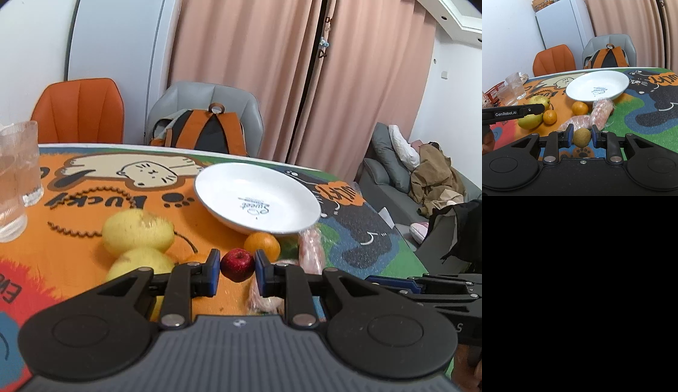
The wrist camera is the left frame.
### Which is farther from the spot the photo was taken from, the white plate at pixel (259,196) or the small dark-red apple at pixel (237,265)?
the white plate

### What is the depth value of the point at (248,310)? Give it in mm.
approx. 213 millimetres

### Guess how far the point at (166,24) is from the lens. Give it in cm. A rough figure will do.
approx. 79 centimetres

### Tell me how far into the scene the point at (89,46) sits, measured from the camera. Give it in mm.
approx. 726 millimetres

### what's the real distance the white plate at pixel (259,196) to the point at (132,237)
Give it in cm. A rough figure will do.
approx. 26 centimetres

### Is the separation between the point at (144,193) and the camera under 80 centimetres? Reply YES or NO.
YES

